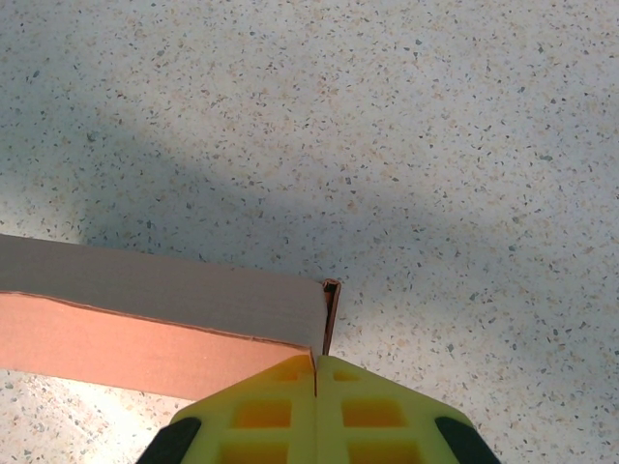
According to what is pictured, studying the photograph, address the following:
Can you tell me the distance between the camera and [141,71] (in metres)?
0.250

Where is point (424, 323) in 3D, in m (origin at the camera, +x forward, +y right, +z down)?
(0.212, 0.063, 0.049)

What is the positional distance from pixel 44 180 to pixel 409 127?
0.763 feet

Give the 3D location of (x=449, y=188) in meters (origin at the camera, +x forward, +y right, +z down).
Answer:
(0.226, 0.083, -0.029)

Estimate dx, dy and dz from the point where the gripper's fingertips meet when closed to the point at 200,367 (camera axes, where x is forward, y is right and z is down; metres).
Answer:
(0.011, -0.032, 0.002)

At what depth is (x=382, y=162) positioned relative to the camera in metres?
0.231

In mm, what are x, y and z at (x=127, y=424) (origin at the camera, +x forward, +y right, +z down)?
(207, -102, 105)

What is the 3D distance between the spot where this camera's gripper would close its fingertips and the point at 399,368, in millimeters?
130

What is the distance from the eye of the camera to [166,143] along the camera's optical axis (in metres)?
0.239

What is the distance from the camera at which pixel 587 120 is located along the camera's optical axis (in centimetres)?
23.1

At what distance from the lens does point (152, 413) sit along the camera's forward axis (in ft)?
0.682

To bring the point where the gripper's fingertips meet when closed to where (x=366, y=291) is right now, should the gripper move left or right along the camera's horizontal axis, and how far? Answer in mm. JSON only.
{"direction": "right", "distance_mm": 30}

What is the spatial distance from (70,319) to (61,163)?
0.606 feet

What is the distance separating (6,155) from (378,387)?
0.924ft

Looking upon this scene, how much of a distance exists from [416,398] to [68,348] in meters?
0.094

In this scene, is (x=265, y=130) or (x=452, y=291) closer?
(x=452, y=291)

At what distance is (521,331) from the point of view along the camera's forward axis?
20.9cm

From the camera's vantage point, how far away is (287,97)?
0.795 feet

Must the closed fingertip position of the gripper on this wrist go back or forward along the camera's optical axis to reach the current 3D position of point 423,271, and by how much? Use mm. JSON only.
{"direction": "forward", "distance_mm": 125}

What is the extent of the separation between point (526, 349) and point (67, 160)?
0.978ft

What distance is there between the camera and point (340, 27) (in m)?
0.250

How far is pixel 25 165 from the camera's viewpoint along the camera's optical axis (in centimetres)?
24.1

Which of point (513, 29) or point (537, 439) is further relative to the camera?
point (513, 29)
